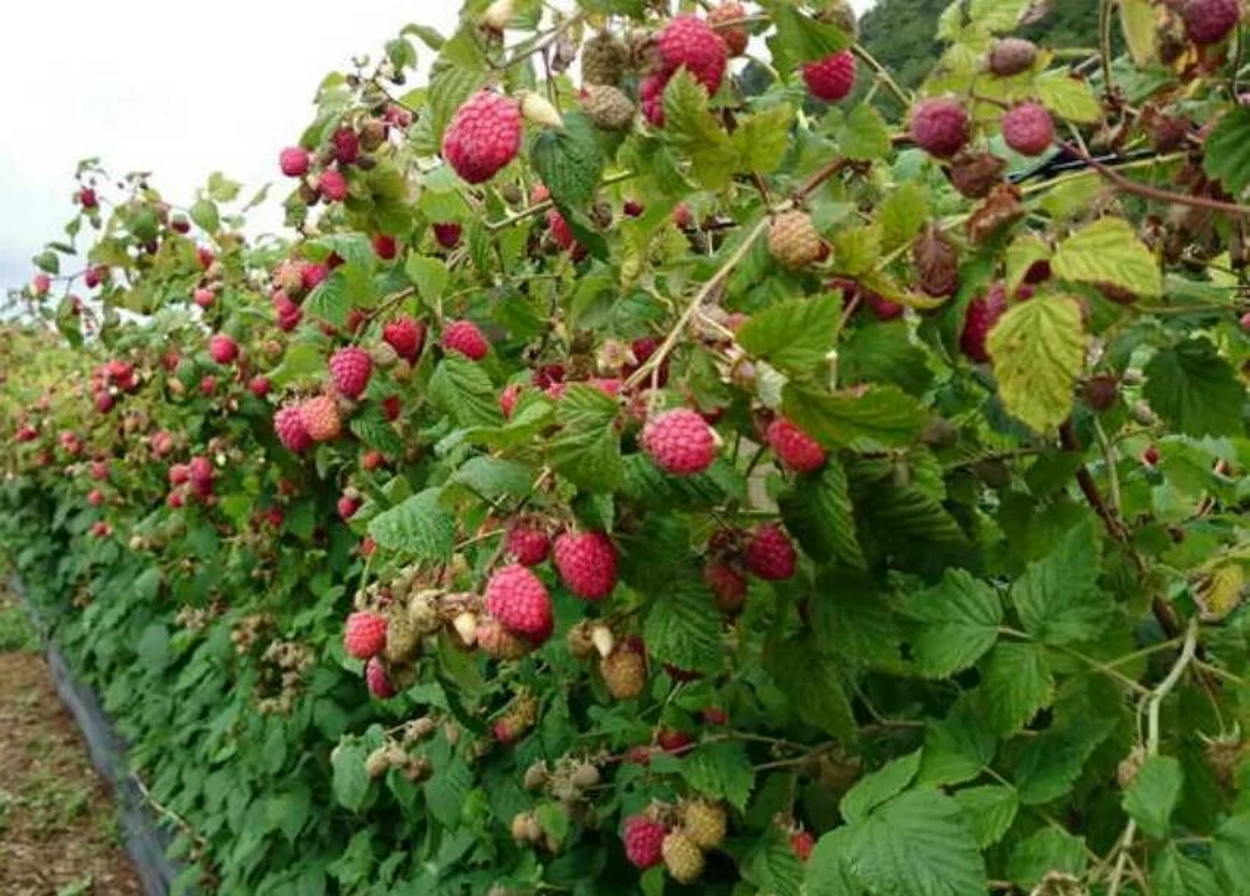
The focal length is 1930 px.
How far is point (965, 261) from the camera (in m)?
0.56
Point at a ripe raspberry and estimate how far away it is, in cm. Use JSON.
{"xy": [483, 136], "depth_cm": 54.6}
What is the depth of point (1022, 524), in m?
0.67
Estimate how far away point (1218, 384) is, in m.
0.61
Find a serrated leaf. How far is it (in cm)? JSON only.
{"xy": [1038, 359], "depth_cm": 50.8}
